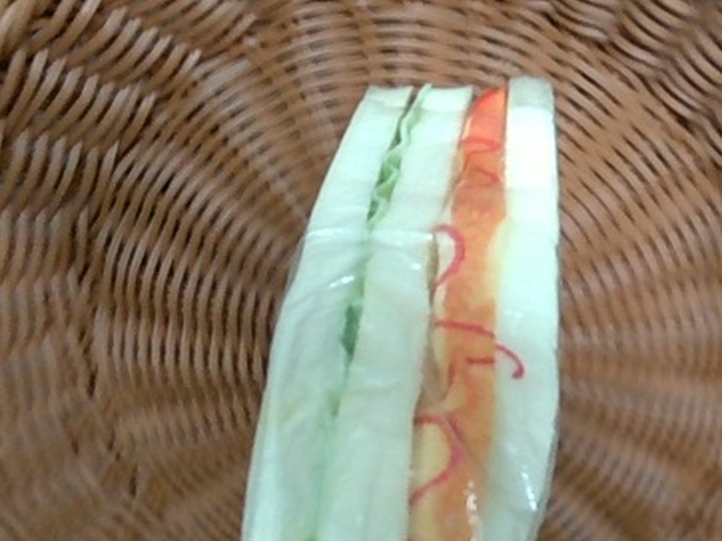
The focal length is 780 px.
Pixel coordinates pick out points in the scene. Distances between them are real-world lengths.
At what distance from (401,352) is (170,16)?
14.7 centimetres

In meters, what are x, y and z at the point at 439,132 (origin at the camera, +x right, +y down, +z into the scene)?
(0.017, -0.030, 0.169)

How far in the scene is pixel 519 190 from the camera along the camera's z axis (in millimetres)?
155

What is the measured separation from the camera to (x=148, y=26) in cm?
23.4

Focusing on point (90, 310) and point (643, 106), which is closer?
point (643, 106)

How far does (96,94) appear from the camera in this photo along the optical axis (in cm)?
24.3

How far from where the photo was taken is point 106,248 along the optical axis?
0.872ft

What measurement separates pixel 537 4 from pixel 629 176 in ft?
0.193

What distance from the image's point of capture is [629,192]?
23.4cm

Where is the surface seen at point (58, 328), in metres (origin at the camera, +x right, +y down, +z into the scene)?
(-0.097, 0.019, 0.264)

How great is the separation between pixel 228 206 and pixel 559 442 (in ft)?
0.431

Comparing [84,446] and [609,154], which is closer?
[609,154]

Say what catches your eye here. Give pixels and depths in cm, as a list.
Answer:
- basket [68, 302]: 26.6 cm
- sandwich [417, 420]: 12.6 cm

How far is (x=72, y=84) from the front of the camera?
23.6 cm

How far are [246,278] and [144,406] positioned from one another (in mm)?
57

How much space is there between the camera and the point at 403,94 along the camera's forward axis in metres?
0.181

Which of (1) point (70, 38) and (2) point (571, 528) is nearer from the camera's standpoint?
(1) point (70, 38)

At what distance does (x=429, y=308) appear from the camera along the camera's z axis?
0.138m
